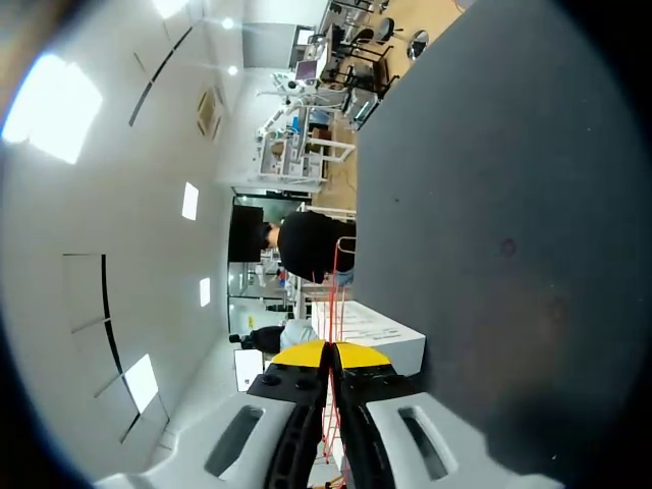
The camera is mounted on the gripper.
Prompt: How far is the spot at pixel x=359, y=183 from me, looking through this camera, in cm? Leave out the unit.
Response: 54.2

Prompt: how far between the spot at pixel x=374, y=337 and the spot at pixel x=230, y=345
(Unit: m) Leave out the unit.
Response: 5.862

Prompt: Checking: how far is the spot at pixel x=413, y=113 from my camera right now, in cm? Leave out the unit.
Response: 30.2

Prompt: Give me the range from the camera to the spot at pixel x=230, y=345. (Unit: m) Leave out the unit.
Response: 4.840

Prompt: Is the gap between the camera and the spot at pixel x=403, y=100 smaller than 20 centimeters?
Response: no

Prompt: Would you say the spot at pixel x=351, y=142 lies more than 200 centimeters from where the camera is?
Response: yes

